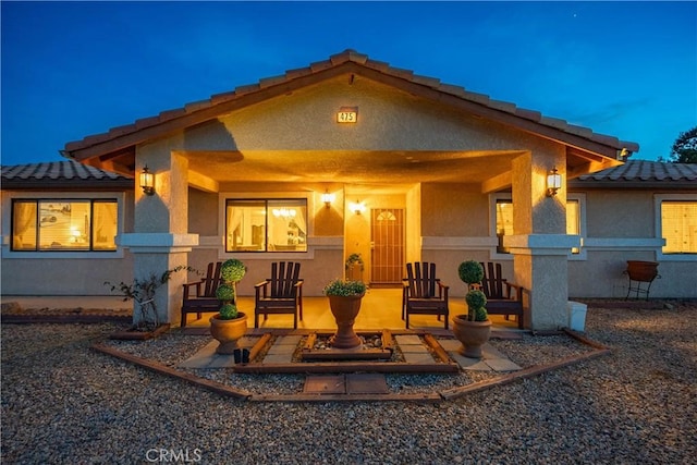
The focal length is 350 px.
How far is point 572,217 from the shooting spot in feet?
26.0

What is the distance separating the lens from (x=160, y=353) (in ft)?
13.9

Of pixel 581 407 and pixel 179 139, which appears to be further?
pixel 179 139

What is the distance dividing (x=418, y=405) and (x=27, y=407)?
336 cm

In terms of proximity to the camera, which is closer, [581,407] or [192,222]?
[581,407]

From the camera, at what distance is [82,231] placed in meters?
7.92

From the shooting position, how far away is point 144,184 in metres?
4.97

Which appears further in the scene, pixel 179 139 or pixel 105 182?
pixel 105 182

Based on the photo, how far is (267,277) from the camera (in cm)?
785

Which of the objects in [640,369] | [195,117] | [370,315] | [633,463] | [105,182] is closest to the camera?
[633,463]

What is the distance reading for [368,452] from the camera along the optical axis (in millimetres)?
2357

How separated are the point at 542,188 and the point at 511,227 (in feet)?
10.0

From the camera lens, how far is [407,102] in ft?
16.5

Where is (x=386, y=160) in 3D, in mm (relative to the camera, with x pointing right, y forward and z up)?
(608, 5613, 1163)

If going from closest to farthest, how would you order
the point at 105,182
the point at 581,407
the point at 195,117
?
the point at 581,407, the point at 195,117, the point at 105,182

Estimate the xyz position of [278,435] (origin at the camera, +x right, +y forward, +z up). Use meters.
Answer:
(-0.52, 2.57, -1.50)

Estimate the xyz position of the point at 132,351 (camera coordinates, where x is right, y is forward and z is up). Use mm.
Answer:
(-2683, 4305, -1473)

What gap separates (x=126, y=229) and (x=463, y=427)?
26.1 ft

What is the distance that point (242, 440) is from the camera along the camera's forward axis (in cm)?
250

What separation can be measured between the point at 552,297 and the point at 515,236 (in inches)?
40.1

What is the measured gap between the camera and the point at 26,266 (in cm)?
772

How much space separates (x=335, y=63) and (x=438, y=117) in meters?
1.64

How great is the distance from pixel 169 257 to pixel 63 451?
118 inches
